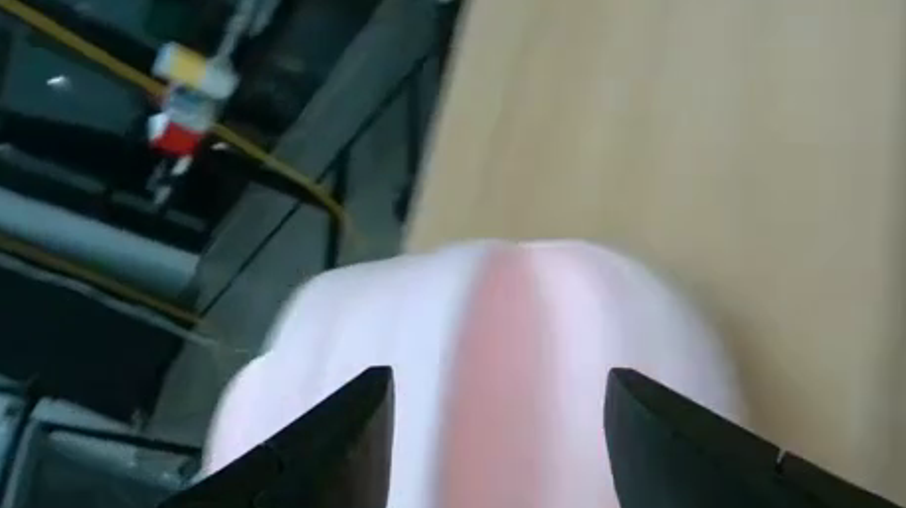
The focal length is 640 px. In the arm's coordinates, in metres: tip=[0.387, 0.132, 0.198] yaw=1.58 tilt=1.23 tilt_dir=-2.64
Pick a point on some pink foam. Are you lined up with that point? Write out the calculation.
Pink foam: at (487, 376)
Where the gripper would land, going straight down: (700, 464)
Gap right in the picture ≈ -0.017 m
Gap up in the picture ≈ 0.014 m
Picture right, in the arm's axes = (cos(yaw), sin(yaw)) = (cos(1.58), sin(1.58)) = (-0.009, 1.000)
Picture up, in the arm's axes = (-sin(yaw), cos(yaw)) = (-1.000, -0.009)
Move = gap right · picture right + gap up · picture up = -0.017 · (-0.009, 1.000) + 0.014 · (-1.000, -0.009) = (-0.014, -0.017) m
New position = tip + move = (0.387, 0.132) + (-0.014, -0.017) = (0.373, 0.115) m
Length of the move = √((-0.014)² + (-0.017)²) = 0.022 m
Lined up (within 0.02 m)? 0.022 ≥ 0.02, so no
